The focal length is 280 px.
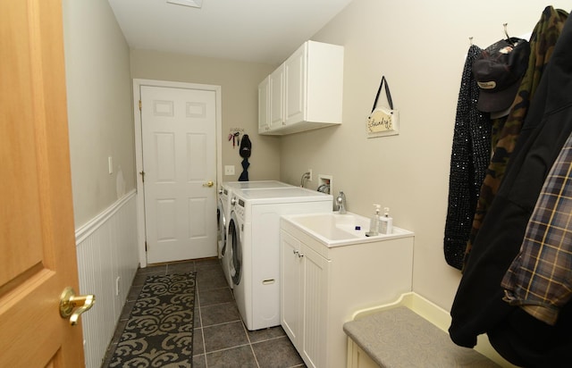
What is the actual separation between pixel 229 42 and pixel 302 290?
2.54m

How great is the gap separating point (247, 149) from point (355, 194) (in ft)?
5.77

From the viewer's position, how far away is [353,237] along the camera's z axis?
1.85 metres

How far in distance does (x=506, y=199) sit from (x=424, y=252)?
0.83 metres

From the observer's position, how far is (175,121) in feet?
10.7

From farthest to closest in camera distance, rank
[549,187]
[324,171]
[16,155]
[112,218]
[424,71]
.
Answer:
[324,171], [112,218], [424,71], [549,187], [16,155]

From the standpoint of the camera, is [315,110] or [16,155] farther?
[315,110]

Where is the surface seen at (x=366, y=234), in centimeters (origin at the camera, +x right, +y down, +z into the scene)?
(49, 31, 167)

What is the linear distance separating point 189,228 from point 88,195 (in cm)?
189

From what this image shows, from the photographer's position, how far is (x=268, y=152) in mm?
3627

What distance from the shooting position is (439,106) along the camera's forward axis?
1.42 meters

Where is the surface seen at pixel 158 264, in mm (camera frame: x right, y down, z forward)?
(-1523, 967, 3297)

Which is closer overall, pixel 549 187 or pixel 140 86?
pixel 549 187

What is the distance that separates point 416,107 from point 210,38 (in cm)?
221

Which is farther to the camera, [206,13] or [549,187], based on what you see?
[206,13]

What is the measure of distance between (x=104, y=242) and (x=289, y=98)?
1.78m

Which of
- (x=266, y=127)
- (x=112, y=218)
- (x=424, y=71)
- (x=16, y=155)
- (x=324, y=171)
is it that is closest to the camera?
(x=16, y=155)

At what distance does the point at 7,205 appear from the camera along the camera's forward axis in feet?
1.57

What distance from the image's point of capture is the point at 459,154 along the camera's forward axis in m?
1.25

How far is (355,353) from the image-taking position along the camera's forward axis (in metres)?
1.40

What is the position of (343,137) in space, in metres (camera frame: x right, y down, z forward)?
(0.47, -0.38, 2.23)

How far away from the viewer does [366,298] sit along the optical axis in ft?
4.88

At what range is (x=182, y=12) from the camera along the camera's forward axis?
2312mm
